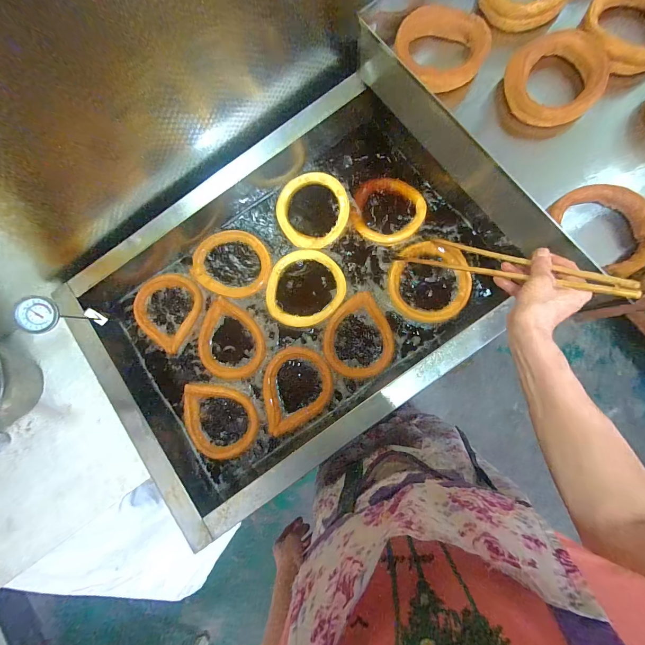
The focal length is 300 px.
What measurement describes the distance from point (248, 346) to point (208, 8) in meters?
0.573

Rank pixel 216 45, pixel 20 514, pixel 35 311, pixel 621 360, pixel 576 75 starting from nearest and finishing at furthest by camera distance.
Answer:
pixel 35 311, pixel 216 45, pixel 576 75, pixel 20 514, pixel 621 360

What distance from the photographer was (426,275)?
2.050ft

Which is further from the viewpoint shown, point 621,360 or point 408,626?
point 621,360

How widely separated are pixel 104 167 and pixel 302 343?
50.8 centimetres

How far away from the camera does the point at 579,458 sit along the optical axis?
0.309m

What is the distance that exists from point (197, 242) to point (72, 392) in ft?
1.361

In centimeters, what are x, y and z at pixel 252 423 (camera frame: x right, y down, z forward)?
(-14.5, 20.9, 61.7)

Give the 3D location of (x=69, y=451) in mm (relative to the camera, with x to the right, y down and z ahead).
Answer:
(-531, 270, 627)

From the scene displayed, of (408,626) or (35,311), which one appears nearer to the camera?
(408,626)

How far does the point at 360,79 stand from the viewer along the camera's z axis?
59.7 centimetres

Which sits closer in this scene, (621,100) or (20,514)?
(621,100)

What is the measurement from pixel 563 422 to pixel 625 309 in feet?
3.881

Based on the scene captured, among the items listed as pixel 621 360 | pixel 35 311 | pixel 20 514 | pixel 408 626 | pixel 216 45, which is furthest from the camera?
pixel 621 360

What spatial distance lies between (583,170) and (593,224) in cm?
17.4

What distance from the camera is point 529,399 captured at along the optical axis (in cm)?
36.0

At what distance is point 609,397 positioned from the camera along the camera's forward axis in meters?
1.312

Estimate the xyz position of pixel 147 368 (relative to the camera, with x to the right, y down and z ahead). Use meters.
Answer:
(-0.389, 0.103, 0.665)

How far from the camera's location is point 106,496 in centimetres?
59.0

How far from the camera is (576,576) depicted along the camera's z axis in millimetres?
188

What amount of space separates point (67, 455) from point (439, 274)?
2.836 ft

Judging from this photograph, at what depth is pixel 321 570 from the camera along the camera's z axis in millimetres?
250

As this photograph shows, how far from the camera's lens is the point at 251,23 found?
1.693 ft
